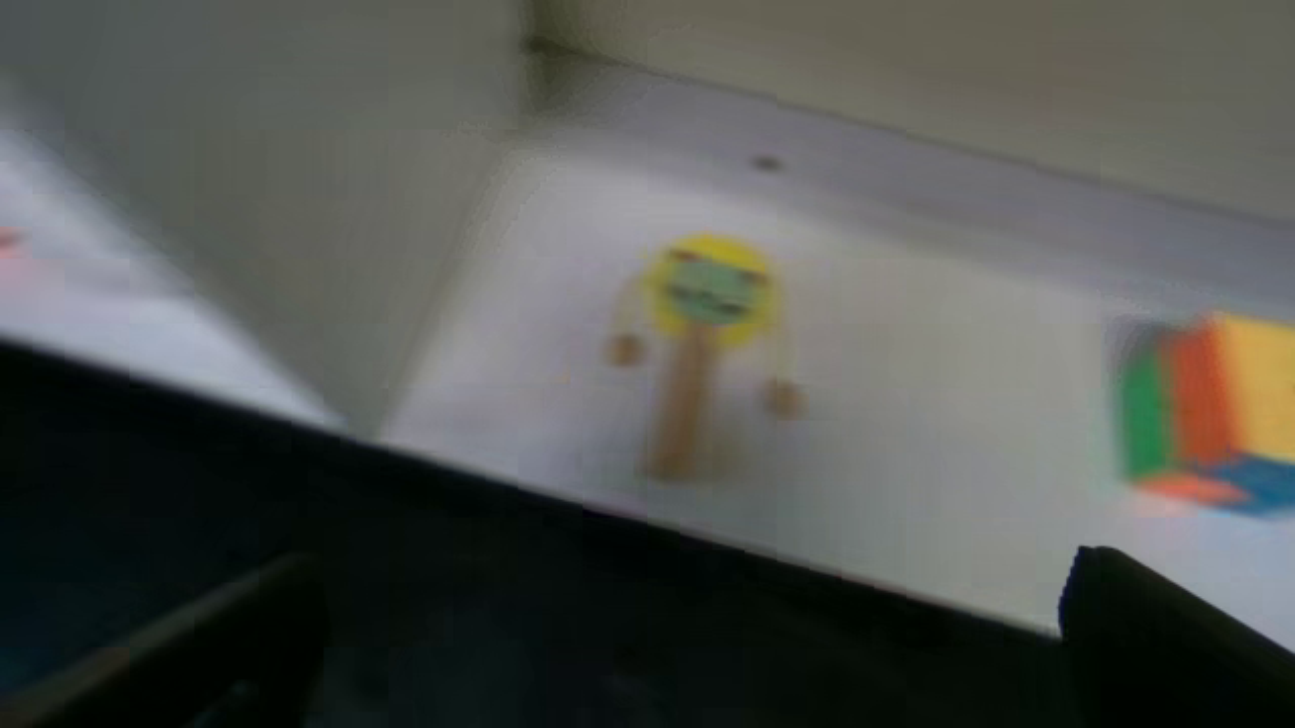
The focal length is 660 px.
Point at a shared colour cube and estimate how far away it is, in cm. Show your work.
Location: (1206, 385)
Endpoints: (1206, 318), (1206, 502)
Size in pixels = 502 - 318 = 184 px
True size ≈ 6.7 cm
Distance from the camera = focal length · true size / size in pixels = 660 · 6.7 / 184 = 24.0 cm
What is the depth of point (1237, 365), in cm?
21.7
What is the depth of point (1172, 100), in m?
0.268
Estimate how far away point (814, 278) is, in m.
0.279
